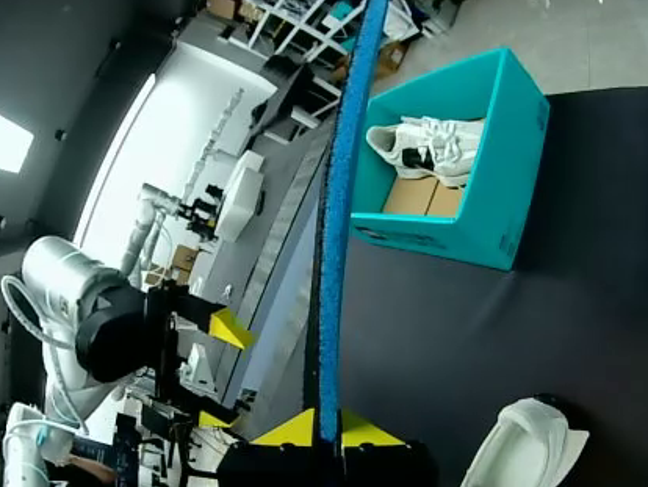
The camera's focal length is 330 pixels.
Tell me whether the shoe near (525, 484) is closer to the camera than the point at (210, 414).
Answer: Yes
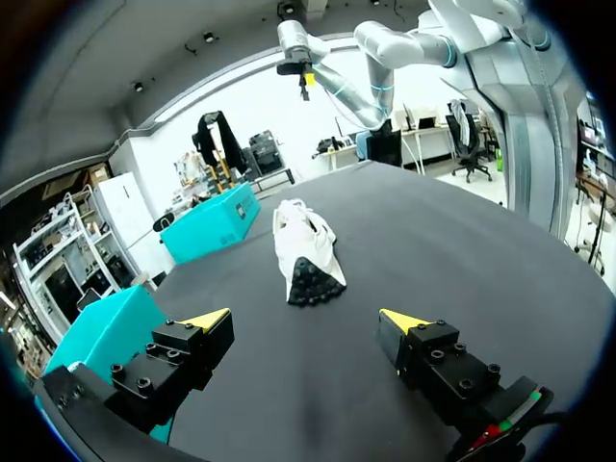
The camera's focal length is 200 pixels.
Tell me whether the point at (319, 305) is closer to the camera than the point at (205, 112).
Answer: Yes
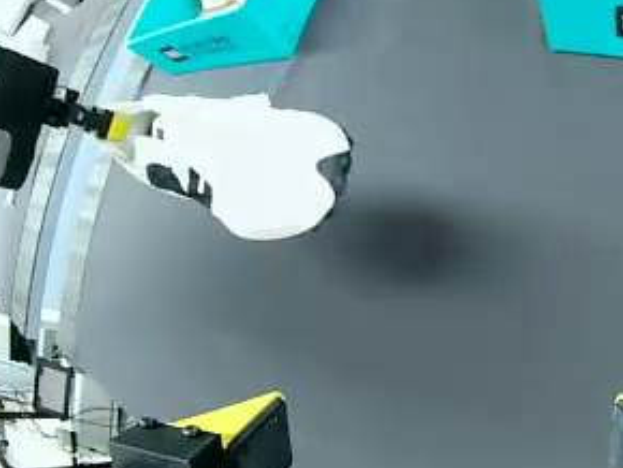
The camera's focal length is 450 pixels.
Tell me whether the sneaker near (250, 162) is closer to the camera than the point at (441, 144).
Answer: Yes
